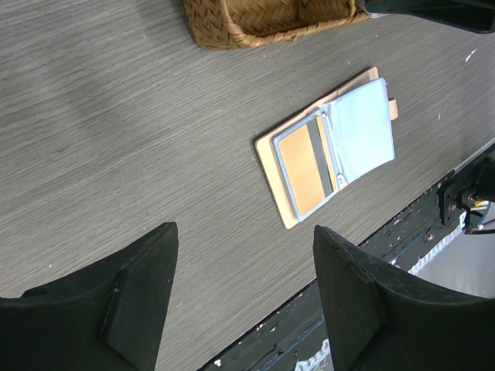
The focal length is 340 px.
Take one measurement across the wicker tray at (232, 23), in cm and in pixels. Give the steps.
Physical size ≈ 10.8 cm
Edge pixels: (190, 24), (343, 24)
Apparent size = 343 - 190 = 153 px
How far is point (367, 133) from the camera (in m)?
0.34
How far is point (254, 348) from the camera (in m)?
0.37
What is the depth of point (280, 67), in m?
0.28
